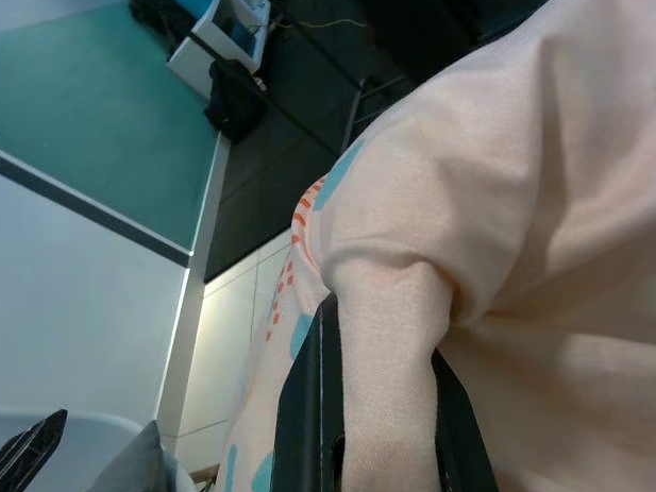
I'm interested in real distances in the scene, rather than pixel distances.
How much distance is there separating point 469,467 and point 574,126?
82 mm

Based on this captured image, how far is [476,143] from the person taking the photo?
9.2 centimetres

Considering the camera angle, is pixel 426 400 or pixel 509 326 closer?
pixel 426 400

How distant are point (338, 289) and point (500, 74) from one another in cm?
6.6

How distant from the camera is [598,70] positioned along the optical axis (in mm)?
103

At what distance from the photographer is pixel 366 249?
0.079 metres

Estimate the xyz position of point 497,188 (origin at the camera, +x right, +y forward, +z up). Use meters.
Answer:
(0.034, 0.088, 0.012)

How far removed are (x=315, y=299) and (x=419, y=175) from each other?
0.176 feet

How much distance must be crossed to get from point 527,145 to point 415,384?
0.186 ft

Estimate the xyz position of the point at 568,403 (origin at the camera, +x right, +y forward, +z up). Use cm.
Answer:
(6.0, 10.8, -3.9)

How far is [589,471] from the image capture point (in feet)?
0.354

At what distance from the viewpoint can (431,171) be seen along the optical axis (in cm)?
8.7

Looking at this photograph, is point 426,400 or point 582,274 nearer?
point 426,400

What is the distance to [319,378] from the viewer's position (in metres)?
0.069

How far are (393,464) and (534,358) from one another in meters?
0.061

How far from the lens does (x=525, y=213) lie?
91 mm

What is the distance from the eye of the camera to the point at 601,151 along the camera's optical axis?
0.100 metres

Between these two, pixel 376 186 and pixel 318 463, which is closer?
pixel 318 463

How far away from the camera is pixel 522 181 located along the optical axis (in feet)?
0.293

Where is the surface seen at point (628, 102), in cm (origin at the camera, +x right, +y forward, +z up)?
(7.0, 10.0, 3.3)
